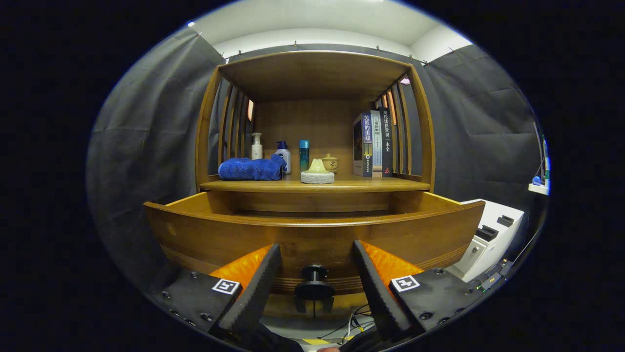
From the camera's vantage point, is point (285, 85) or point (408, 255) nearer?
point (408, 255)

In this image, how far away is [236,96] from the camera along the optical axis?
1.413ft

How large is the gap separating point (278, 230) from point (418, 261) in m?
0.189

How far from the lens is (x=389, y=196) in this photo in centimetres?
48.9

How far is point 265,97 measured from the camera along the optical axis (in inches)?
22.58

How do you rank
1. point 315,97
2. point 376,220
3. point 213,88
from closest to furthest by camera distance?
point 376,220 < point 213,88 < point 315,97

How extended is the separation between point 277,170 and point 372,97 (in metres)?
0.544

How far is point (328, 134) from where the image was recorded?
2.158ft

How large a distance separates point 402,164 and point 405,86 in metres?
1.093

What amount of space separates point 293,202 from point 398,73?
59.7cm

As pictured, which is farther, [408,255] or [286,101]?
[286,101]

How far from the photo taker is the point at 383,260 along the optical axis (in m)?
0.104

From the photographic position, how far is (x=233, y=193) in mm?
461

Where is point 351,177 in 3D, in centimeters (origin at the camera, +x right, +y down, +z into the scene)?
(11.2, -2.0, 50.6)

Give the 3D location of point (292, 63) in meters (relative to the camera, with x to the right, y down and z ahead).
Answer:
(-0.070, -0.395, 0.333)

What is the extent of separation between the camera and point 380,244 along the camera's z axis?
0.151 meters

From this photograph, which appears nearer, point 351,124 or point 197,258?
point 197,258

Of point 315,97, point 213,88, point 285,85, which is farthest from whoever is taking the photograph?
point 315,97

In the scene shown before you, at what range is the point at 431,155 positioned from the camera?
0.291 m

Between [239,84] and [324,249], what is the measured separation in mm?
621

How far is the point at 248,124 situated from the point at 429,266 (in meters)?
0.742

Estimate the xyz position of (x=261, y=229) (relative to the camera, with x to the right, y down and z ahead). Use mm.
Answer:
(-55, 53, 146)

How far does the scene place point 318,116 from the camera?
644mm
